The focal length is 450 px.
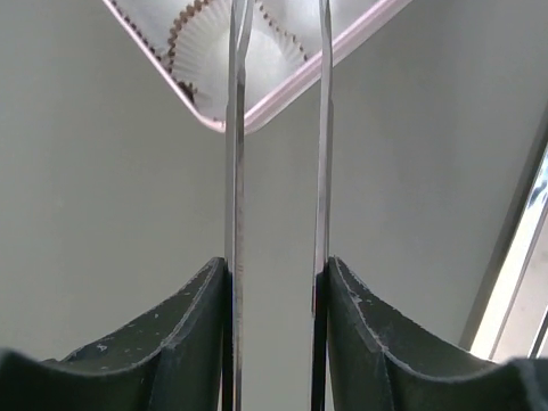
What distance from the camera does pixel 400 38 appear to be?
261mm

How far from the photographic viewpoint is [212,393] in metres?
0.102

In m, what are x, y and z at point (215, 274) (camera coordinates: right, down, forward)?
(-0.016, 0.019, 0.122)

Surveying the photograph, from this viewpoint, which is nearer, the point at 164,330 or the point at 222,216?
the point at 164,330

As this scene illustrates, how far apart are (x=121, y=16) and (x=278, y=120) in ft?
0.333

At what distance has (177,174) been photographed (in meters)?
0.275

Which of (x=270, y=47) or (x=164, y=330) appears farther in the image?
(x=270, y=47)

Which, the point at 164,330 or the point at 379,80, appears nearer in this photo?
the point at 164,330

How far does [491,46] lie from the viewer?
0.846 feet

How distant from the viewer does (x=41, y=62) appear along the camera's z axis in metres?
0.274

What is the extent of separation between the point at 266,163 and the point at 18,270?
17.1 centimetres

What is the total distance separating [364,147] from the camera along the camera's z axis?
0.877 feet

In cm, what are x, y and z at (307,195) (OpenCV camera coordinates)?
(2.0, -0.6, 27.1)

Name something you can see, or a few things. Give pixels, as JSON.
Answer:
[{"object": "box", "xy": [379, 15]}]

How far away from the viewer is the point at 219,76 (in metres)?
0.250

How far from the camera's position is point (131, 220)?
27.9cm

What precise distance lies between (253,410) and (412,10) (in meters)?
0.265

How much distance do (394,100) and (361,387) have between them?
21.8 centimetres
